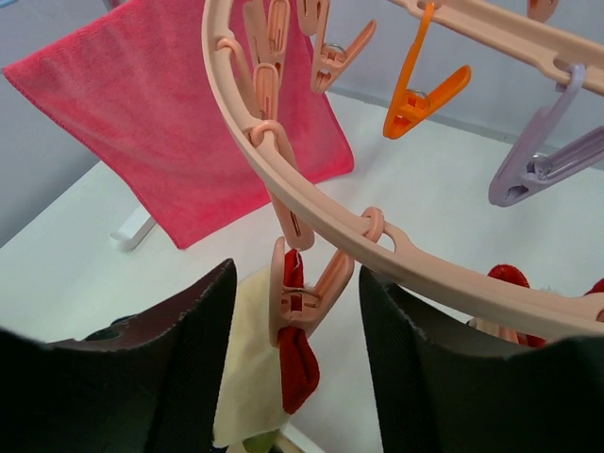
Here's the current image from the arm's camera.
Query: Would a gripper starting at the left edge of the image have less or more risk of hitting the pink cloth seen at <123, 84> than one at the right edge?
Result: more
Query: Should the camera swing right or left to bring the pink cloth seen at <123, 84> toward the centre of the view?
Result: left
